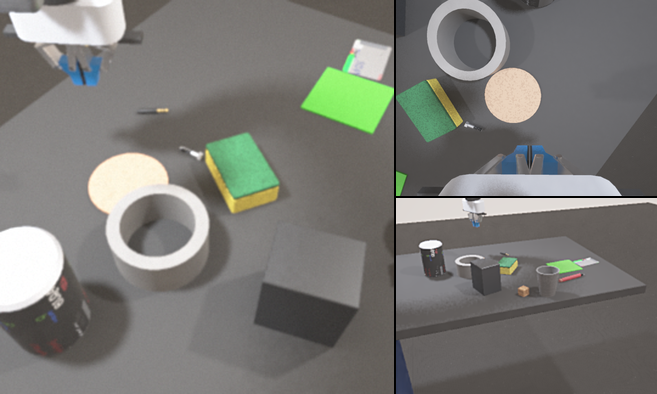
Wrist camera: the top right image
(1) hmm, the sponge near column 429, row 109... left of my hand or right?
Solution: Should be left.
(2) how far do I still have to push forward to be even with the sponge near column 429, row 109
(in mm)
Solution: I'd say 101 mm.
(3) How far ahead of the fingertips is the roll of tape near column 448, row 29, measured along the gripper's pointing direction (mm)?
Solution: Around 104 mm to go.
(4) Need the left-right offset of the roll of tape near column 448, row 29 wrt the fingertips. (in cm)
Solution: Roughly 11.5 cm to the left.
